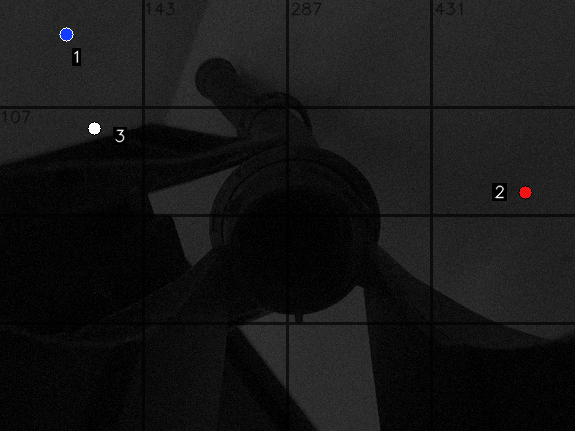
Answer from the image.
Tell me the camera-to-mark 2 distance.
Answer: 0.264 metres or so.
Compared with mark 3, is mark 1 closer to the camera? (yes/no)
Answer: Yes.
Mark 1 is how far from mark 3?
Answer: approx 0.143 metres
